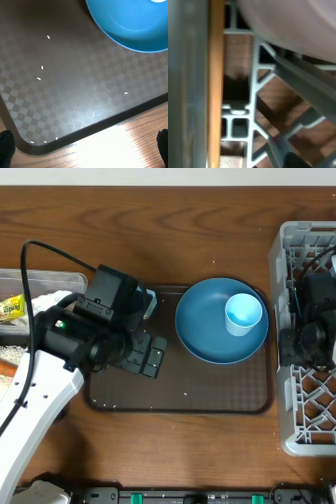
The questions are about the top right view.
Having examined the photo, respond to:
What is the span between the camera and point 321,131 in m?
0.178

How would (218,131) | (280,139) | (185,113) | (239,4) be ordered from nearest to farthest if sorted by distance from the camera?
1. (185,113)
2. (239,4)
3. (218,131)
4. (280,139)

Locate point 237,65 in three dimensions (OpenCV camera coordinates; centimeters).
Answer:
(-0.9, -1.1, 15.5)

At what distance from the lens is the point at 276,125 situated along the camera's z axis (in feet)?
0.569

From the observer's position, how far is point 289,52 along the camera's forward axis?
13.8 cm

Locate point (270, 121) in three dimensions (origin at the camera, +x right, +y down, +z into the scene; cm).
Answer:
(1.2, 2.6, 17.2)

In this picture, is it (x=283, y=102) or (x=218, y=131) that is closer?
(x=218, y=131)

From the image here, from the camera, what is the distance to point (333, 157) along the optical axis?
0.572 feet

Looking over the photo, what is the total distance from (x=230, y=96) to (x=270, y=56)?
37 mm

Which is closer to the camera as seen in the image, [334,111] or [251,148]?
[334,111]

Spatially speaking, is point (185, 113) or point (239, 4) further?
point (239, 4)

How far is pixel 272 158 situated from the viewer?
0.152 metres

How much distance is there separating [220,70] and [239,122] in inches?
1.82

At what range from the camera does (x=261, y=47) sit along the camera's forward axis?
0.142 metres

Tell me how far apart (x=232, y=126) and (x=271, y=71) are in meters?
0.043

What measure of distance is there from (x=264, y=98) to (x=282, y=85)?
0.014 metres

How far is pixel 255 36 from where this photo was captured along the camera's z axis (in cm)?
13.7

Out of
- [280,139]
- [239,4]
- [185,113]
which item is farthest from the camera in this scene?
[280,139]

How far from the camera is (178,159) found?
0.060 metres

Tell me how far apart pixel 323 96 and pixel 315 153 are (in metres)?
0.105

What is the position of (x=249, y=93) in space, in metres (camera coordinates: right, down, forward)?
(-0.002, 0.006, 0.156)

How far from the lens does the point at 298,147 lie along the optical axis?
0.179 meters

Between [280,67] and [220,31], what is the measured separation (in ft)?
0.121
